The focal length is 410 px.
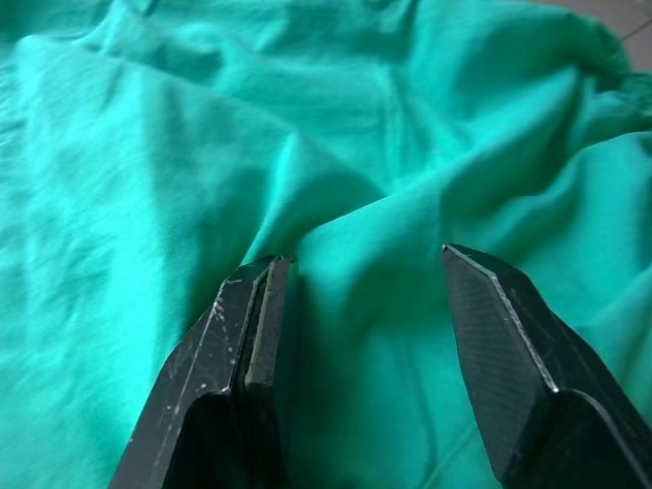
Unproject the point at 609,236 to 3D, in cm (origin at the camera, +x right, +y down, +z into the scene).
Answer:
(9.0, -0.2, 12.7)

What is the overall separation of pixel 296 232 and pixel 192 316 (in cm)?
3.4

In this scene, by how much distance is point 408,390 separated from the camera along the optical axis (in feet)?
0.310

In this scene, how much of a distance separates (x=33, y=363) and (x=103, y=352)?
13 mm

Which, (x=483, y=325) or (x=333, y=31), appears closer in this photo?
(x=483, y=325)

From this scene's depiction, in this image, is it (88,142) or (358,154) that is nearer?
(88,142)

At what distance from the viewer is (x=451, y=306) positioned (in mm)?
91

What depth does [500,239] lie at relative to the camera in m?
0.121

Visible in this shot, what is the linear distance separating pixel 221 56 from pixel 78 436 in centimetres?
11.2

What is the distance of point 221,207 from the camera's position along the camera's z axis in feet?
0.308

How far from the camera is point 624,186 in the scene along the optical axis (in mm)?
134

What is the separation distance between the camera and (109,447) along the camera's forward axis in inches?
2.83

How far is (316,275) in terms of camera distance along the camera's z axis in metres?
0.097

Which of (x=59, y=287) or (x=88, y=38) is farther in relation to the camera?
(x=88, y=38)

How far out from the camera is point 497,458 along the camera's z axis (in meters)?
0.072

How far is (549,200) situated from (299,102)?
3.43 inches

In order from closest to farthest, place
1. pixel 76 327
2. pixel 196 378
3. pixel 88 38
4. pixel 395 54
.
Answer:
pixel 196 378, pixel 76 327, pixel 88 38, pixel 395 54

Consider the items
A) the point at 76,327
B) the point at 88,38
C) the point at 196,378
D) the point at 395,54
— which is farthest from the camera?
the point at 395,54

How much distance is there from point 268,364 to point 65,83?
10.3cm

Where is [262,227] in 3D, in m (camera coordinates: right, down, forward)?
(-0.015, -0.004, 0.098)

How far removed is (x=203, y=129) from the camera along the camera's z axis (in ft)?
0.344

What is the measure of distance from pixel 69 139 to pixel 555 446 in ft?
0.403

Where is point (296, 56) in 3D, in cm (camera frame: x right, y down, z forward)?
(-1.0, -6.6, 14.2)
